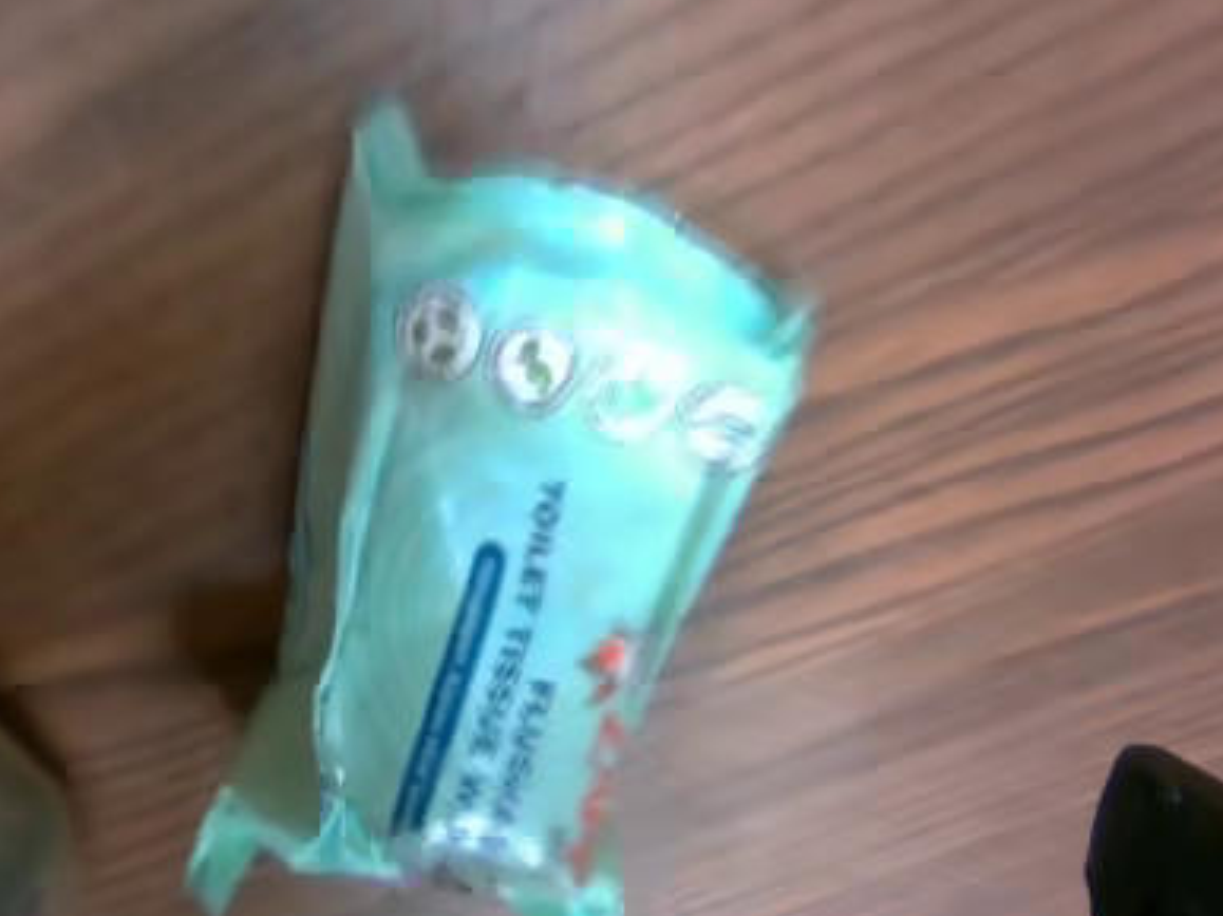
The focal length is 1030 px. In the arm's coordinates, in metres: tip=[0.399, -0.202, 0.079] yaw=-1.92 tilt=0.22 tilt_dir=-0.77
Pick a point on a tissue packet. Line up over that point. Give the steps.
Tissue packet: pixel (521, 543)
Spot straight below the gripper: (437, 593)
Offset right in the picture ≈ 0.012 m
Offset up in the picture ≈ 0.007 m
Picture right, in the arm's axes = (cos(yaw), sin(yaw)) = (cos(-1.92), sin(-1.92)) = (-0.342, -0.940)
Picture up, in the arm's axes = (-sin(yaw), cos(yaw)) = (0.940, -0.342)
Move = offset right × picture right + offset up × picture up = 0.012 × (-0.342, -0.940) + 0.007 × (0.940, -0.342) = (0.002, -0.014) m
Goal = tip + move = (0.399, -0.202) + (0.002, -0.014) = (0.401, -0.216) m
Length of the move = √(0.002² + (-0.014)²) = 0.014 m
Lined up to begin with (within 0.02 m)? 0.014 < 0.02, so yes
